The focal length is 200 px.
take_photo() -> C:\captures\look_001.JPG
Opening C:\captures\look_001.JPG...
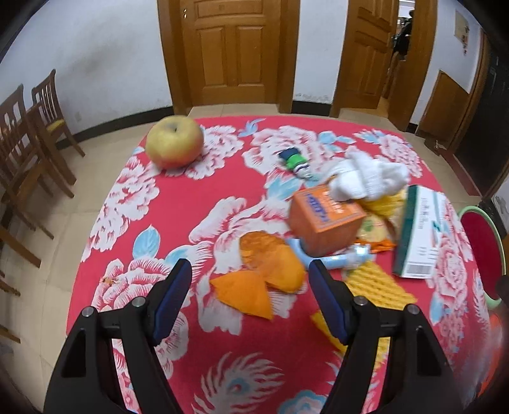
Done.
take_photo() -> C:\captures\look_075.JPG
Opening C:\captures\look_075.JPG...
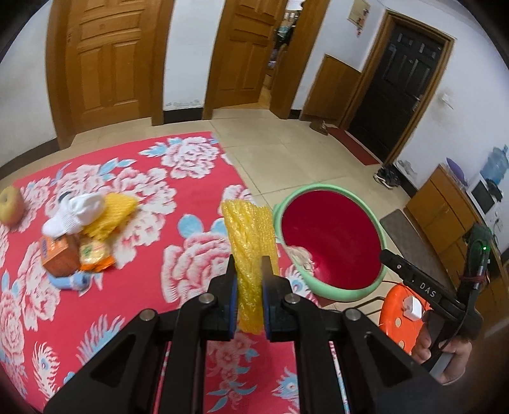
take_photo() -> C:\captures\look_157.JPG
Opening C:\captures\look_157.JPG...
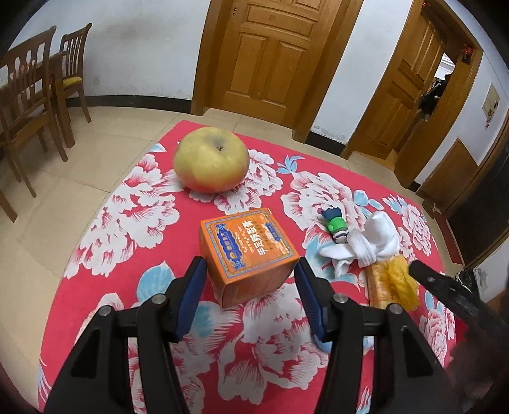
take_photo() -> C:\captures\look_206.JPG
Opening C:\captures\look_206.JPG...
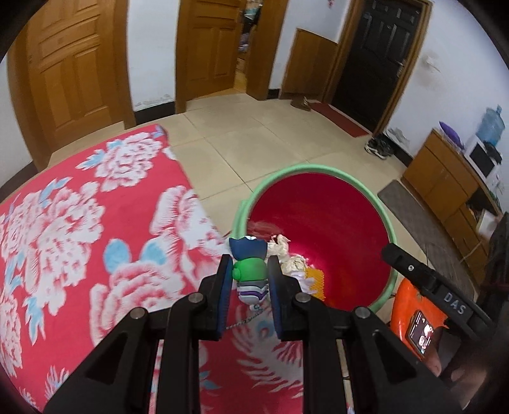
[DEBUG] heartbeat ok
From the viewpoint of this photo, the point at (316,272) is 0.43 m away.
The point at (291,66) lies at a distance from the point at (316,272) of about 2.06 m.
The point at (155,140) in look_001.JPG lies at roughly 0.20 m from the camera.
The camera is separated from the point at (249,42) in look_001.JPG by 1.12 m.
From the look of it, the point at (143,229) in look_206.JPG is 0.18 m from the camera.
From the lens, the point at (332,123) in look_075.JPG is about 2.34 m away.
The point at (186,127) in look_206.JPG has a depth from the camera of 1.30 m.
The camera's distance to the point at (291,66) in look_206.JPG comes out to 1.62 m.
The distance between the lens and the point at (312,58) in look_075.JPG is 1.47 m.
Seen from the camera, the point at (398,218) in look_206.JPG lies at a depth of 1.06 m.
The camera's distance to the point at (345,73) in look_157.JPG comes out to 1.02 m.
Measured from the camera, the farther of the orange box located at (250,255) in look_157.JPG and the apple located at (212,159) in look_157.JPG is the apple.
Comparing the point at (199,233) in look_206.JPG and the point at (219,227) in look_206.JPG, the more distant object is the point at (219,227) in look_206.JPG.
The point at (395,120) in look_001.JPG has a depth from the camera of 1.54 m.
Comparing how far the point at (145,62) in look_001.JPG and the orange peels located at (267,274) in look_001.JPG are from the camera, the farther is the point at (145,62) in look_001.JPG.
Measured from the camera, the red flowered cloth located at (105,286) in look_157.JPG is 0.12 m away.
